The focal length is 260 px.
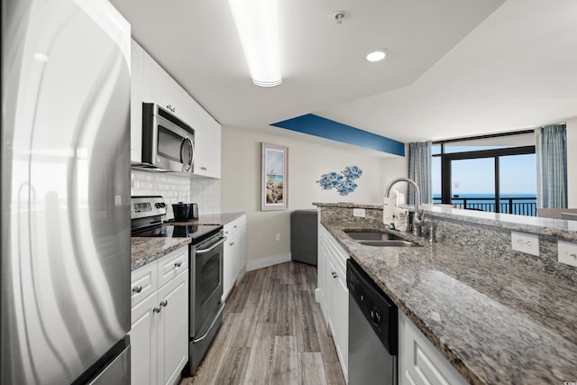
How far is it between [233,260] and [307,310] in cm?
99

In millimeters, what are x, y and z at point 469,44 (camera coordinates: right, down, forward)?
(1549, -1267, 2201)

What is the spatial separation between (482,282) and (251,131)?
361 cm

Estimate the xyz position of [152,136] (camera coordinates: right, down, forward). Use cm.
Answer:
(-91, -38, 173)

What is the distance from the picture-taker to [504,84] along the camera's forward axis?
3.00 m

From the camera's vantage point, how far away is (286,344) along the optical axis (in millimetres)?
1999

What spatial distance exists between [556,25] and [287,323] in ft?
10.5

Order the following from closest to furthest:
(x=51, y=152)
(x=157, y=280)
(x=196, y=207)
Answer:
(x=51, y=152) → (x=157, y=280) → (x=196, y=207)

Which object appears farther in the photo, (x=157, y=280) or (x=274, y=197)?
(x=274, y=197)

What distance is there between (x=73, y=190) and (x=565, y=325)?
3.81 ft

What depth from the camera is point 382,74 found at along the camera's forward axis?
210 cm

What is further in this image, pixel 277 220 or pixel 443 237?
pixel 277 220

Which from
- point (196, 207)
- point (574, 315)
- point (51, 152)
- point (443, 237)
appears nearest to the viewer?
point (51, 152)

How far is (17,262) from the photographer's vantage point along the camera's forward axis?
1.51 feet

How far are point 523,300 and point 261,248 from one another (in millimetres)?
3625

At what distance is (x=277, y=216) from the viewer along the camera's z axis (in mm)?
4348

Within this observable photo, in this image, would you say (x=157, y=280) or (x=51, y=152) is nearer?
(x=51, y=152)

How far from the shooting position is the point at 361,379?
111 cm

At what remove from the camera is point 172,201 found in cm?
285

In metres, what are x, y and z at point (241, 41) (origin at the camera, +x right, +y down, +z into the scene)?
(-0.30, -0.96, 1.64)

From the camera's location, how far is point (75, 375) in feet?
1.94

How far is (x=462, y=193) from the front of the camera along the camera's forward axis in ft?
19.4

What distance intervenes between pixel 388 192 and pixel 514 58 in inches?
74.1
